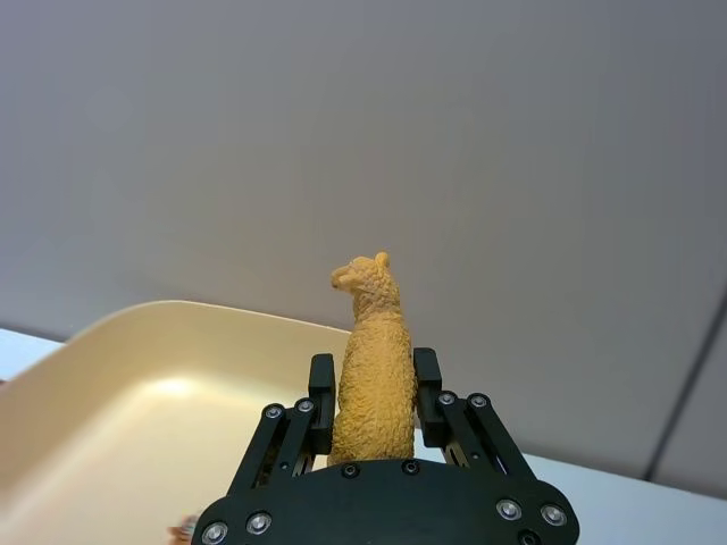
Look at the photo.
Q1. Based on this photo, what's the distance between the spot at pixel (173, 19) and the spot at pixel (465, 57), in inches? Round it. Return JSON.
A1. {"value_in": 7}

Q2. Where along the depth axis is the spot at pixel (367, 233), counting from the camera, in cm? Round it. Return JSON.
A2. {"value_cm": 29}

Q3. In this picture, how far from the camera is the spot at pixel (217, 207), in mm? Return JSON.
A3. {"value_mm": 322}

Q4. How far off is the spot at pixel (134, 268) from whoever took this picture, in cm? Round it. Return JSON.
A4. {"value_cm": 39}

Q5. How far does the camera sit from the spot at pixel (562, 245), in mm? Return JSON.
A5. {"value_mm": 255}

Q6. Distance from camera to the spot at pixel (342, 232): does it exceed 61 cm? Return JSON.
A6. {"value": false}

